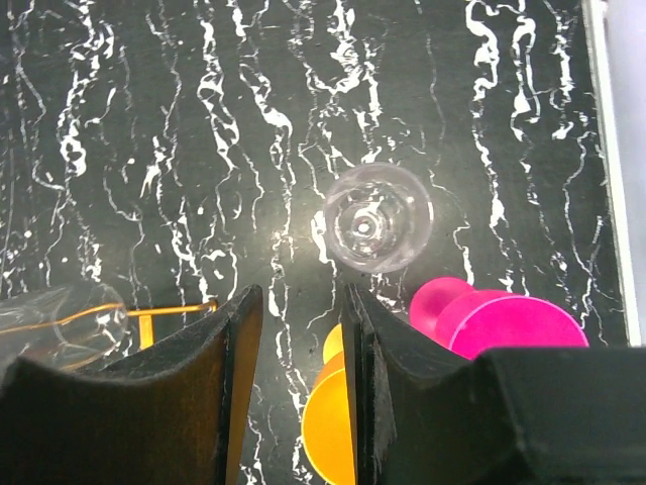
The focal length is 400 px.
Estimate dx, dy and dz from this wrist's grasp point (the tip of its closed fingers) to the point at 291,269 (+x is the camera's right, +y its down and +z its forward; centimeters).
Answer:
(-2.5, 0.6, 25.3)

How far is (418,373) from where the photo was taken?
2.59 inches

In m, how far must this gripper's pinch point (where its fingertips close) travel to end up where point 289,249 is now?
0.255

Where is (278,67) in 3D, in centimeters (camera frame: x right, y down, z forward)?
(-4.6, -18.2, 40.2)

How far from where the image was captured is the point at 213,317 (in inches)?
4.00

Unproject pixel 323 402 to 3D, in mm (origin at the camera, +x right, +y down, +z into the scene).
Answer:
(0, 95, 241)

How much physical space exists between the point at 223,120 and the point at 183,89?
54 mm

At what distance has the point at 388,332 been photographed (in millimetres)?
93

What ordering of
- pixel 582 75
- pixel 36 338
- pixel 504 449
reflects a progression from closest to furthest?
pixel 504 449
pixel 582 75
pixel 36 338

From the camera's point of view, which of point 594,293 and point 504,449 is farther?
point 594,293

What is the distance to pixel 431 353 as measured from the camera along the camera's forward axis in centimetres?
8.1

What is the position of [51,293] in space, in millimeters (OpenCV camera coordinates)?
(-287, 50, 414)

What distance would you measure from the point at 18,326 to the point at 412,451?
49.2cm

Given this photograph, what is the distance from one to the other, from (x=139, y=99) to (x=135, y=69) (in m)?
0.032

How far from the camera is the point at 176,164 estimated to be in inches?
16.05

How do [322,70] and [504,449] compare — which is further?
[322,70]

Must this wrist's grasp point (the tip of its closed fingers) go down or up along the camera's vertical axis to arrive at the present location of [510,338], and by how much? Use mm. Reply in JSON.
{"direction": "down", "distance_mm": 41}

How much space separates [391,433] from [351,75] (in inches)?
15.31

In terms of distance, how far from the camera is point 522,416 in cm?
3.3

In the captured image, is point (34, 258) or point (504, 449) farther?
point (34, 258)

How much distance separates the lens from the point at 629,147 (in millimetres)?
388

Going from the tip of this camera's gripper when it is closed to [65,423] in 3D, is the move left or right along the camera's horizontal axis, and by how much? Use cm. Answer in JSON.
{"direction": "left", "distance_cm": 1.6}

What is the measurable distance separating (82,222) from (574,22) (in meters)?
0.538

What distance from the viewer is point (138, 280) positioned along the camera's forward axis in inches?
16.14

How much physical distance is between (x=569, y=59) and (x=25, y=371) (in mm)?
486

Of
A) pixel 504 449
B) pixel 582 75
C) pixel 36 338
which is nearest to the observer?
pixel 504 449

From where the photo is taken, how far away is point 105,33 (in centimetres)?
41.1
